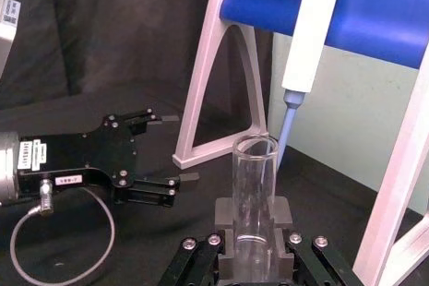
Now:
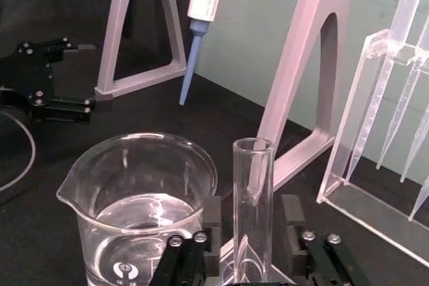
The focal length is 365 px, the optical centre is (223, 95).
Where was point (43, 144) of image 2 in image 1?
[121, 221]
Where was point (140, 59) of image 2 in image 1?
[217, 122]
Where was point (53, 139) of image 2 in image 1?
[130, 214]
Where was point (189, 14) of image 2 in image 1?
[284, 84]
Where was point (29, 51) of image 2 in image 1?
[115, 124]
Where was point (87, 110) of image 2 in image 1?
[171, 192]
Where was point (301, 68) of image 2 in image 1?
[426, 151]
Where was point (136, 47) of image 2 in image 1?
[212, 109]
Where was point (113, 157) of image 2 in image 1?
hidden
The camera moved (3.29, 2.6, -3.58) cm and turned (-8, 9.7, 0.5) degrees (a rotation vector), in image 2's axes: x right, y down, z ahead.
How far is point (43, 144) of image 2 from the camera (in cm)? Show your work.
Same point in image 1: (121, 221)
Lens distortion: small
Without the rotation = (121, 221) rotated by (8, -9.7, -0.5) degrees = (57, 173)
Disparity in y = 173 - 144 = 29 px
Pixels from centre = 173 - 95 = 78 px
Depth = (focal length · move down - pixels from centre · move ahead) / disparity = (365 · 2.6 - 78 · (-3.58)) / 29 = (949 - (-279.24)) / 29 = 1228.24 / 29 = 42.4 cm
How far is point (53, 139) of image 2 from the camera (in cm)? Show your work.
Same point in image 1: (130, 214)
Lens distortion: small
Without the rotation = (130, 214) rotated by (8, -9.7, -0.5) degrees = (66, 166)
Disparity in y = 166 - 139 = 27 px
Pixels from centre = 166 - 95 = 71 px
Depth = (focal length · move down - pixels from centre · move ahead) / disparity = (365 · 2.6 - 71 · (-3.58)) / 27 = (949 - (-254.18)) / 27 = 1203.18 / 27 = 44.6 cm
